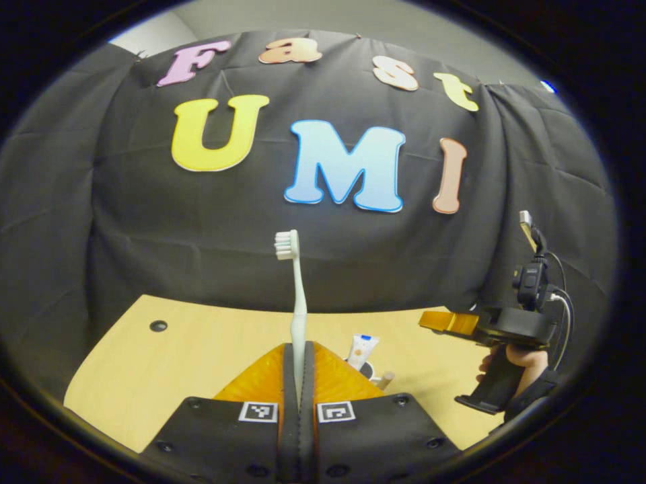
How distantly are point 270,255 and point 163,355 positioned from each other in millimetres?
507

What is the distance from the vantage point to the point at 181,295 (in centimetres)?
67.1

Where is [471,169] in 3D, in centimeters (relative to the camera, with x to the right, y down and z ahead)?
(68.1, -36.9, 73.6)

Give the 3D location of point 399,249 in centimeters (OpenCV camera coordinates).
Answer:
(29.0, 3.2, 76.9)

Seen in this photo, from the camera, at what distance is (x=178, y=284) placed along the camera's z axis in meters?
0.66

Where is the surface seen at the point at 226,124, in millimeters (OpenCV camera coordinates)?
(-318, -467, 576)

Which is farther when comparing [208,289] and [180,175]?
[208,289]

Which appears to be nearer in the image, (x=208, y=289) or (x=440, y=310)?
(x=208, y=289)

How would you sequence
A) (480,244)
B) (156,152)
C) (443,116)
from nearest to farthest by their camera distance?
(156,152)
(443,116)
(480,244)

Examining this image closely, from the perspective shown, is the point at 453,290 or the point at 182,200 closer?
the point at 182,200

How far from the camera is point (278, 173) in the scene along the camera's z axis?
0.66 meters

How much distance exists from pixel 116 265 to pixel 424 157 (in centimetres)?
133.7

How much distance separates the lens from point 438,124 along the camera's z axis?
2.214ft

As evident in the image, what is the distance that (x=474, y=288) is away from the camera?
0.90 m

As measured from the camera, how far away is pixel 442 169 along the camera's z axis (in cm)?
71.0

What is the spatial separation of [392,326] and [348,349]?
22.0 cm

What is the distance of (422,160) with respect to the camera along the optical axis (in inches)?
27.30

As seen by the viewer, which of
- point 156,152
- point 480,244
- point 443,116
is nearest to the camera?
point 156,152

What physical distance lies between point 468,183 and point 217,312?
116.5 cm

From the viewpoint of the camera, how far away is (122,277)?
58.3cm

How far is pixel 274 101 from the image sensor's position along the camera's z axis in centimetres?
59.6

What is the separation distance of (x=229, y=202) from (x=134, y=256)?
1.548ft

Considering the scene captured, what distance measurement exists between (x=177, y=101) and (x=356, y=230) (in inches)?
35.02
